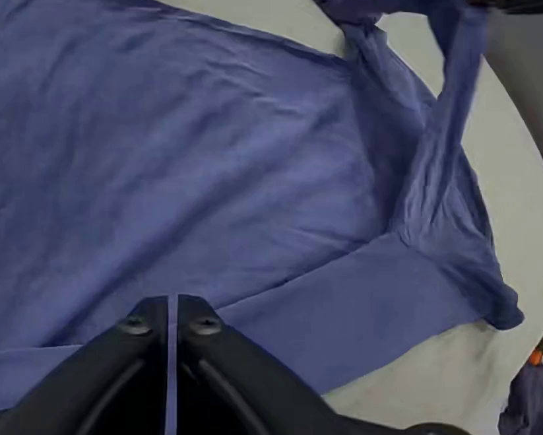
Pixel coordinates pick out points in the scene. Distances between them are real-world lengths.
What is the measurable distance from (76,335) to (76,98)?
0.506 ft

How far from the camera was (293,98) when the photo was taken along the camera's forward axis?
0.34m

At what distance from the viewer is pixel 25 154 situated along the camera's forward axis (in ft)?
0.61

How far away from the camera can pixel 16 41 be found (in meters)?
0.20

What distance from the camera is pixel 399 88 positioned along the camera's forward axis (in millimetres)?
480

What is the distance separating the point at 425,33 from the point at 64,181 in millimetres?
758

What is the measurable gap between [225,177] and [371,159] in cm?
17.4

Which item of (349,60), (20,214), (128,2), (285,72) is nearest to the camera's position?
(20,214)

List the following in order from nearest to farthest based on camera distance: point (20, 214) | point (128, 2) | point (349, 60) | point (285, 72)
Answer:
point (20, 214)
point (128, 2)
point (285, 72)
point (349, 60)

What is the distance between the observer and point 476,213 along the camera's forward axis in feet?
1.51

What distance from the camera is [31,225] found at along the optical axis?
177 mm

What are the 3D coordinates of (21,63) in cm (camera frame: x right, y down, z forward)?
(-16.8, -10.1, 19.9)

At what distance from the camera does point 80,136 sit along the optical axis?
8.32 inches

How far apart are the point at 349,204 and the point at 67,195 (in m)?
0.23

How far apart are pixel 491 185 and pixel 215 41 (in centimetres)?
50.4

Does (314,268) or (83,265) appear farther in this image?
(314,268)

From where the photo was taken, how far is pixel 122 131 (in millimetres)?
231

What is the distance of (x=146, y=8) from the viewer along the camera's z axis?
282 mm

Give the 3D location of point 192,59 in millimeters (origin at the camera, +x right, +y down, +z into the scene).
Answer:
(-63, -132, 290)

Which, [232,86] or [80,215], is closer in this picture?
[80,215]

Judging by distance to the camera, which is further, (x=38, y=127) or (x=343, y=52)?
(x=343, y=52)

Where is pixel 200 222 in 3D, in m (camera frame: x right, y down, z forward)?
(-0.045, 0.004, 0.242)

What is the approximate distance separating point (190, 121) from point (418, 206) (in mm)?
241
